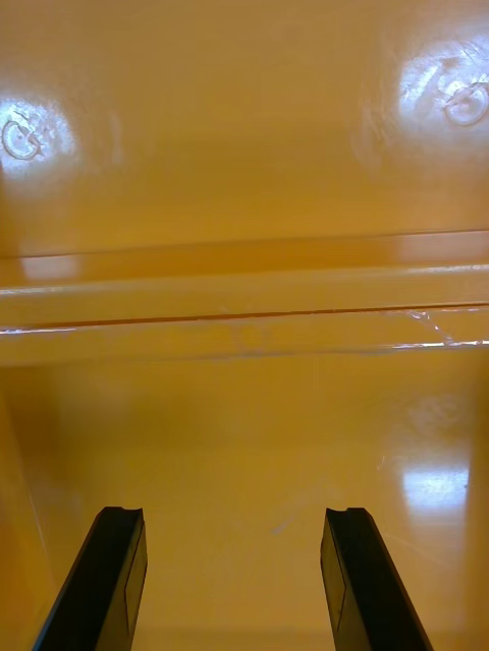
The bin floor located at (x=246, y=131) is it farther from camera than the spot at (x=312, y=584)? No.
